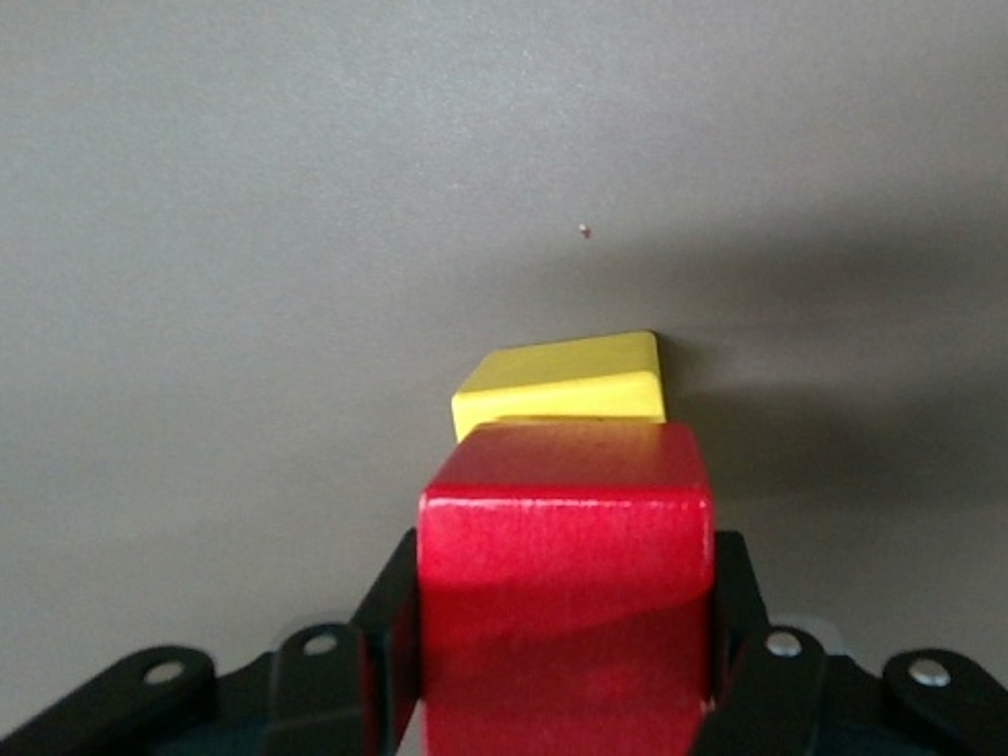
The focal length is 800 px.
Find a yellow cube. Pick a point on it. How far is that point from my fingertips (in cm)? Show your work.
Where the fingertips would meet: at (572, 572), depth ≈ 16.4 cm
Yellow cube: at (557, 385), depth ≈ 18.8 cm
Ahead = object depth - fingertip depth = 18.8 - 16.4 = 2.4 cm
Right of the fingertips ≈ -0.5 cm
Down from the fingertips ≈ -3.6 cm
Distance = sqrt(ahead^2 + right^2 + down^2) = sqrt(2.4^2 + (-0.5)^2 + (-3.6)^2) = 4.4 cm
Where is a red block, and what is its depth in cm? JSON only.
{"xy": [567, 592], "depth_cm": 13.9}
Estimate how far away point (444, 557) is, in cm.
13.8
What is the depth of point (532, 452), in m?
0.159
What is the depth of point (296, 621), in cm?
24.4
